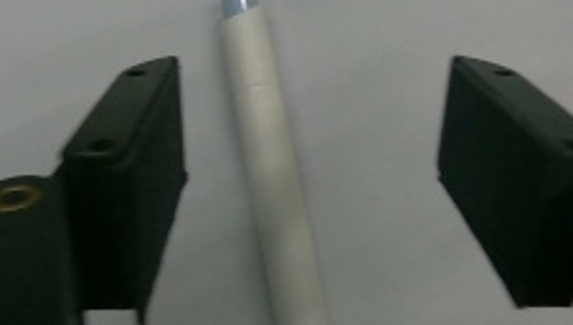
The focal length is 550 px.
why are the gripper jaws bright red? they aren't red, the jaws are black.
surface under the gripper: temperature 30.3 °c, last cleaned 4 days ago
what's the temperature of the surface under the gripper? the surface is at 30.3 °c.
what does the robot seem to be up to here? lining up to grab a thin stick or pen
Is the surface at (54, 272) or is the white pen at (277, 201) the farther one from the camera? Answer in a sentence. The farther one is the white pen at (277, 201).
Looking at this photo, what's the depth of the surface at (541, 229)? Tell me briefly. Somewhere near 79 millimeters.
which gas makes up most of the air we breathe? nitrogen
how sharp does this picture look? pretty soft and a bit blurry
